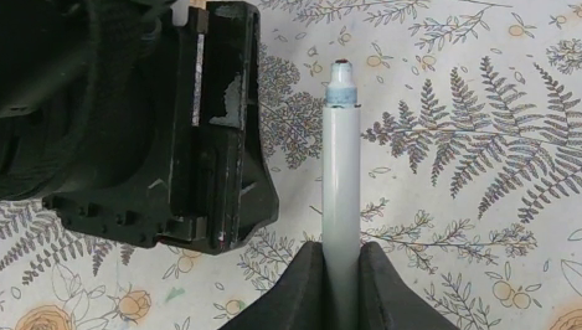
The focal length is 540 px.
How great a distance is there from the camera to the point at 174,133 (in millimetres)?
200

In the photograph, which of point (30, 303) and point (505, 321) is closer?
point (505, 321)

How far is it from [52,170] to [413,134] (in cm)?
20.1

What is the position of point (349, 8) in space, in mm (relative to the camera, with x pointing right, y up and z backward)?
(39, 103, -355)

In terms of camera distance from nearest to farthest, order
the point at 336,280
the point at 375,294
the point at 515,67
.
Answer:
the point at 375,294 < the point at 336,280 < the point at 515,67

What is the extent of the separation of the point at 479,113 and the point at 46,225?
268 millimetres

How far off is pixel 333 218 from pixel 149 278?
20.7 cm

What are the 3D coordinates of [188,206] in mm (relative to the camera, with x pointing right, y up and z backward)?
(-39, -16, -211)

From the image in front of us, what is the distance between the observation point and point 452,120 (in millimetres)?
303

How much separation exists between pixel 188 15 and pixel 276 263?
5.67 inches

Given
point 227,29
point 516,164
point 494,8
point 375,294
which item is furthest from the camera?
point 494,8

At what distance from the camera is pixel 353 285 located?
129 mm

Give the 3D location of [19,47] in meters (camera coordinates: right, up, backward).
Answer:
(-0.056, 0.024, -0.118)

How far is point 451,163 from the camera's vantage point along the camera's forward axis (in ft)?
0.96

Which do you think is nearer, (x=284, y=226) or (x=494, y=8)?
(x=284, y=226)

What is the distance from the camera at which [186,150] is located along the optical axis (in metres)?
0.21

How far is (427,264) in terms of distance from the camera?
272 mm

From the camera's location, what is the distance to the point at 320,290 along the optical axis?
0.387 ft

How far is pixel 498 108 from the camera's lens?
0.980ft

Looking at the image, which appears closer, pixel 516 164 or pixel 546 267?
pixel 546 267

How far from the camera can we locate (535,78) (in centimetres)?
30.1

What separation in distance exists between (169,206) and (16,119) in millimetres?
64
